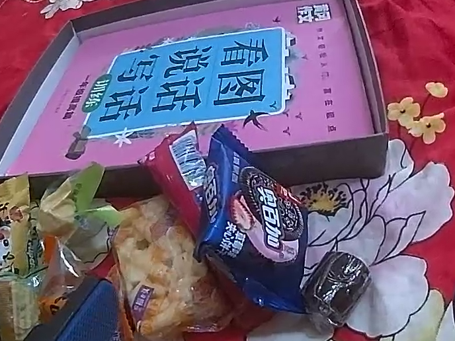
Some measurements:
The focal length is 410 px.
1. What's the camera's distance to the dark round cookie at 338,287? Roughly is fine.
About 18 centimetres.
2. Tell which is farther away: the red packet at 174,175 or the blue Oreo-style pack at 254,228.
Probably the red packet.
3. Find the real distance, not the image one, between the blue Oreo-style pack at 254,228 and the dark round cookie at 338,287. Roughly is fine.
Close to 5 centimetres.
